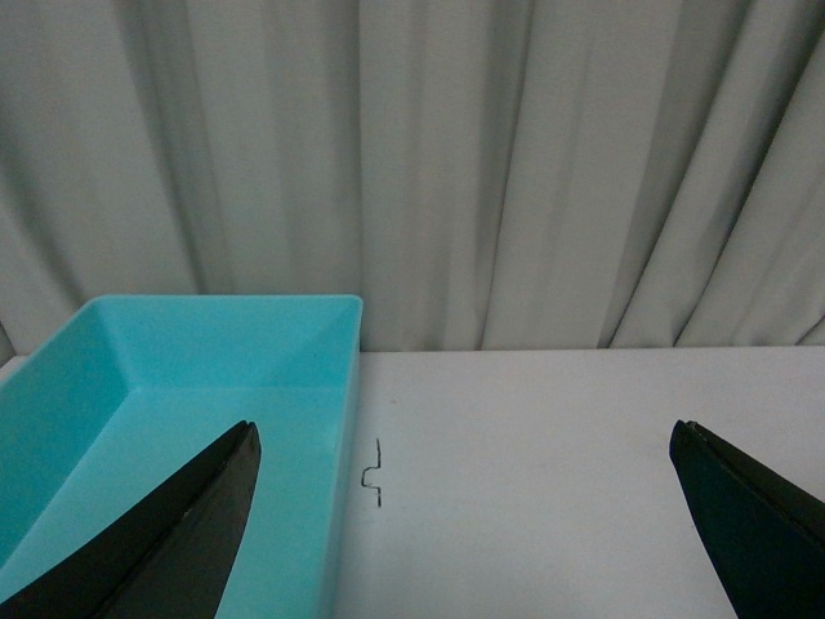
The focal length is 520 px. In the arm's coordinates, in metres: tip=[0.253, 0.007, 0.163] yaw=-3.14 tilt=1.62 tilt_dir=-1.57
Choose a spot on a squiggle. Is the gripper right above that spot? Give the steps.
Squiggle: pixel (378, 449)
Where the gripper would land: below the image
Offset right in the image ≈ -0.033 m
Offset up in the image ≈ 0.255 m
Image right, in the arm's axes = (cos(yaw), sin(yaw)) = (cos(-3.14), sin(-3.14)) = (-1.000, -0.002)
Image up, in the arm's axes = (-sin(yaw), cos(yaw)) = (0.002, -1.000)
Move = offset right × image right + offset up × image up = -0.033 × (-1.000, -0.002) + 0.255 × (0.002, -1.000) = (0.034, -0.255) m
Goal = tip + move = (0.253, 0.007) + (0.034, -0.255) = (0.287, -0.248) m
Length of the move = √(0.034² + (-0.255)²) = 0.257 m
Lined up (within 0.02 m)? 0.257 ≥ 0.02, so no
